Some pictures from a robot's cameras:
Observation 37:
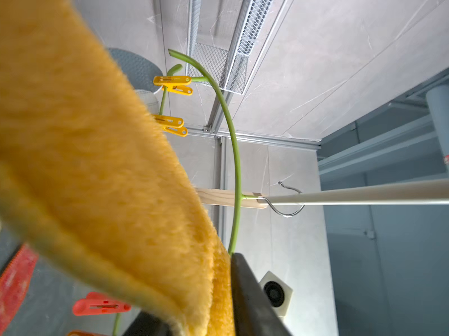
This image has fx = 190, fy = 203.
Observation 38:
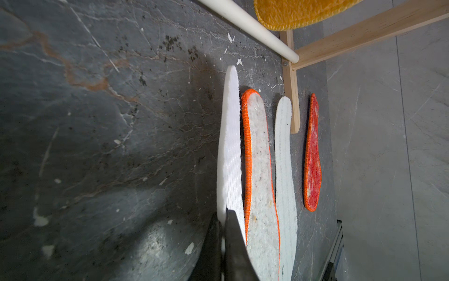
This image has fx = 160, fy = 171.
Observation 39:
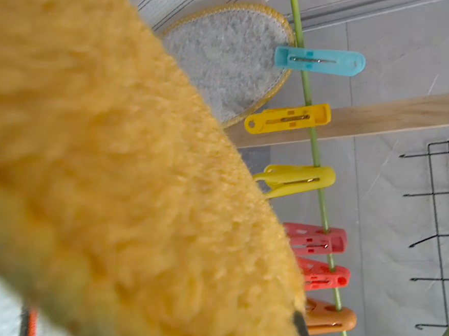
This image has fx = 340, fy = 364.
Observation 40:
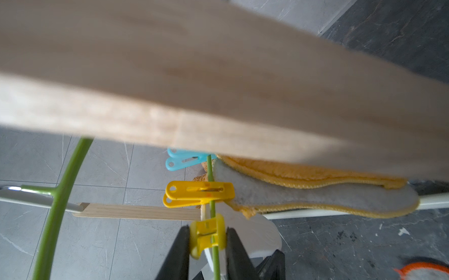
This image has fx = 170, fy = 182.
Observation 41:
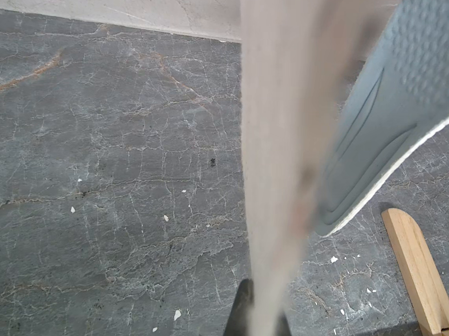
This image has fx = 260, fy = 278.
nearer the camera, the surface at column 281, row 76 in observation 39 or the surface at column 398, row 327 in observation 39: surface at column 281, row 76 in observation 39
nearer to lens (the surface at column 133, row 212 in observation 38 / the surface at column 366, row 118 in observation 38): surface at column 133, row 212 in observation 38
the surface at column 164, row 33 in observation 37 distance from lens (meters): 0.43
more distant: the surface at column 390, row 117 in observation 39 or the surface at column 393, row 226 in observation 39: surface at column 393, row 226 in observation 39
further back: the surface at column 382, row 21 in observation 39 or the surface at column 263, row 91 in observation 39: surface at column 382, row 21 in observation 39
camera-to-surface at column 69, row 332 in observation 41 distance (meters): 0.20
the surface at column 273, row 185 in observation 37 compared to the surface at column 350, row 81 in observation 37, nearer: surface at column 350, row 81 in observation 37
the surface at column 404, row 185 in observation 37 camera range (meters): 0.13
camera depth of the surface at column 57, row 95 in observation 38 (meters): 0.07
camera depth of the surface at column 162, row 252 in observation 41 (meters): 0.22
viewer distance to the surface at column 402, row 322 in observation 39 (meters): 0.67
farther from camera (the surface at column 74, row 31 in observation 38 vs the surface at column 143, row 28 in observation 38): surface at column 143, row 28 in observation 38
